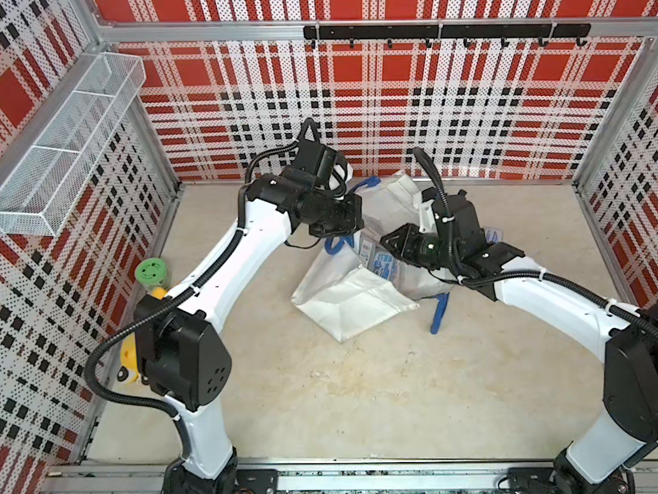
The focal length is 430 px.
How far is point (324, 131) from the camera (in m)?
1.163
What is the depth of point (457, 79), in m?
1.035
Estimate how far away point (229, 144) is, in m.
1.188
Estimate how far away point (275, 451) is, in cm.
80.1
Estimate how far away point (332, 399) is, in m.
0.858
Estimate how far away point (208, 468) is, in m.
0.618
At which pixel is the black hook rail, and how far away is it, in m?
(389, 32), 0.890 m
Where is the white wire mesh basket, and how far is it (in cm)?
(35, 198), 69.5 cm
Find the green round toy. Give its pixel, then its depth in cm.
(151, 271), 99.5 cm
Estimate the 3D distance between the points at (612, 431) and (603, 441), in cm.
3.9
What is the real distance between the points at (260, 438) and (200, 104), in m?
0.777
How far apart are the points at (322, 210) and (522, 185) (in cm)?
79.3
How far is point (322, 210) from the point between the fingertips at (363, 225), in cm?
16.3
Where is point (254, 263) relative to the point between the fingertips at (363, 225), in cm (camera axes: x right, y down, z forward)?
-14.1, 4.7, -29.2
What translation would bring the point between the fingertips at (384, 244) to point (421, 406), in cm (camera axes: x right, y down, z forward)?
7.4, 32.0, -0.7
